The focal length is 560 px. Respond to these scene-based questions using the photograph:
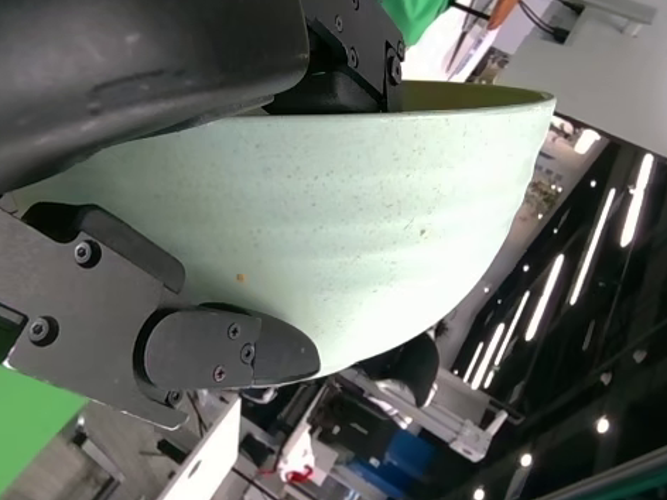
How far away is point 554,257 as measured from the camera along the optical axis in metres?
6.018

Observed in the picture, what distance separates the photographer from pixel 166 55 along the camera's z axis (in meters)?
0.065

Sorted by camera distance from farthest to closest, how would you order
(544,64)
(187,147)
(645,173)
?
(645,173) → (544,64) → (187,147)

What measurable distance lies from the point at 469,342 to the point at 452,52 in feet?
18.132

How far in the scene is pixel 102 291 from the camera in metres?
0.079

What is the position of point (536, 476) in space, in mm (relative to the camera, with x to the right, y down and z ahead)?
(1915, 2144, 5320)

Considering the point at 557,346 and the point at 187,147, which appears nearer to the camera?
the point at 187,147

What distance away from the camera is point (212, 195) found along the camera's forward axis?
11.2 cm

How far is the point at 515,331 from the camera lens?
6075mm

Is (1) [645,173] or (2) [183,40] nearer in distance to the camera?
(2) [183,40]

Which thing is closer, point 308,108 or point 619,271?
point 308,108

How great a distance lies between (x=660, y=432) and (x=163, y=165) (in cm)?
508.7

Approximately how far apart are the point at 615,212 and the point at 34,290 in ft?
20.109

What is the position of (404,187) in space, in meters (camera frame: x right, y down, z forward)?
(0.015, -0.013, 0.118)

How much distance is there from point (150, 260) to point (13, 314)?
23 millimetres

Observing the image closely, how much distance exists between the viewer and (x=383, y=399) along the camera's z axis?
2602 mm

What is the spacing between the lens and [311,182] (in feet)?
0.368

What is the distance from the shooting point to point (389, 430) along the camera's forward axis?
10.293 ft

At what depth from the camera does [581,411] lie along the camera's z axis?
504.2 centimetres

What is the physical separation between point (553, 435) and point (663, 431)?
1.198 m

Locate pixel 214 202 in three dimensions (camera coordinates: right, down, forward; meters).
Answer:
(-0.025, -0.010, 0.113)

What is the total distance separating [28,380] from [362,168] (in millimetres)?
529

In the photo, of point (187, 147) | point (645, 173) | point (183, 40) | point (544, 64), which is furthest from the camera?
point (645, 173)
